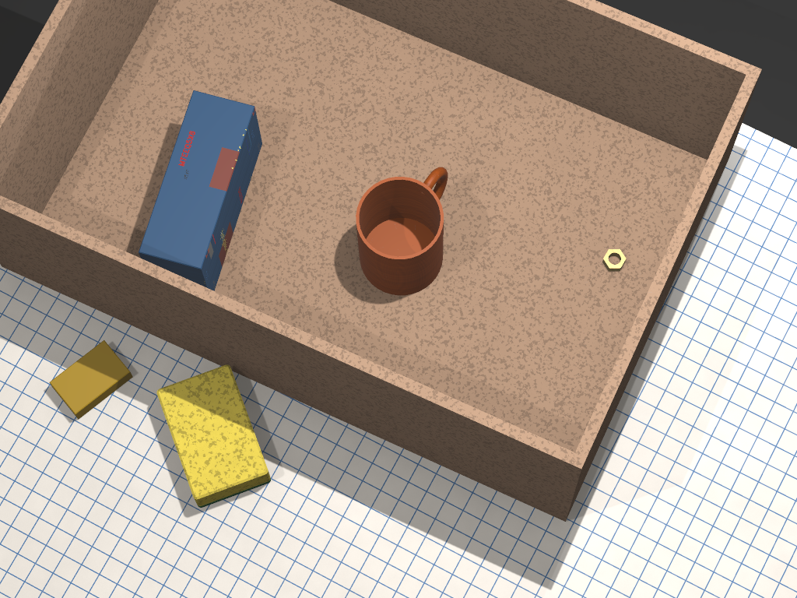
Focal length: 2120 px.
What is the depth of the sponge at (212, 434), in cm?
201.7
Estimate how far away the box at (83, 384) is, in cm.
202.6
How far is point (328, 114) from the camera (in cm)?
210.9
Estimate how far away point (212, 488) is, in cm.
195.9
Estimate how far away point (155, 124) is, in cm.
210.9
